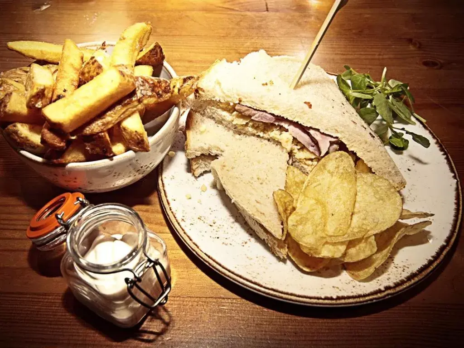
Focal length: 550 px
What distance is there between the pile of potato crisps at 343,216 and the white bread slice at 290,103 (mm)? 117mm
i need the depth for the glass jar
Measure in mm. 388mm
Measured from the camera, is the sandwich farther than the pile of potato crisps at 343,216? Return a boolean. true
